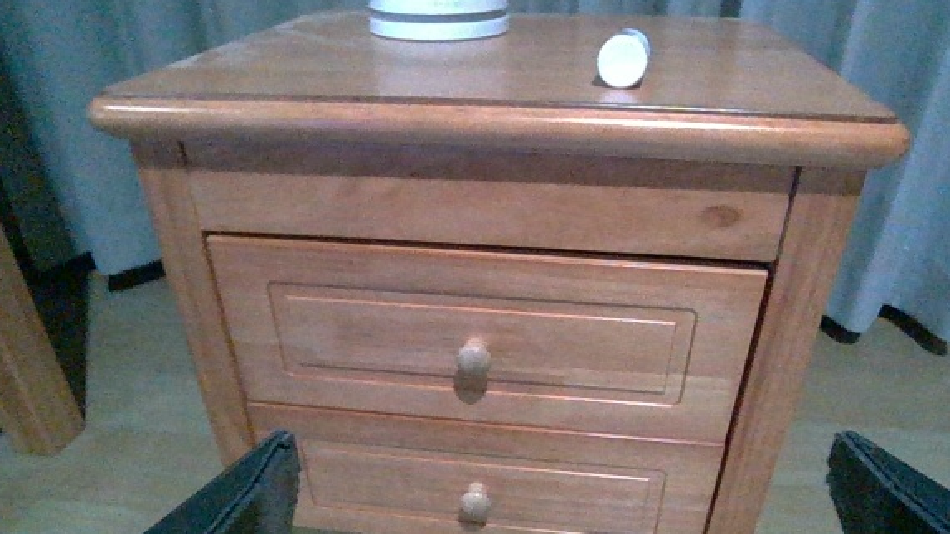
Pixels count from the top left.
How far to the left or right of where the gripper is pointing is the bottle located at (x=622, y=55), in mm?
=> right by 61
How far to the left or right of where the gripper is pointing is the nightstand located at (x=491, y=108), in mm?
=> left by 17
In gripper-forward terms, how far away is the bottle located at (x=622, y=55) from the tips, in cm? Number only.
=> 34.1
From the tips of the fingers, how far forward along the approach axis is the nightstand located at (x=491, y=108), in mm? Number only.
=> 304
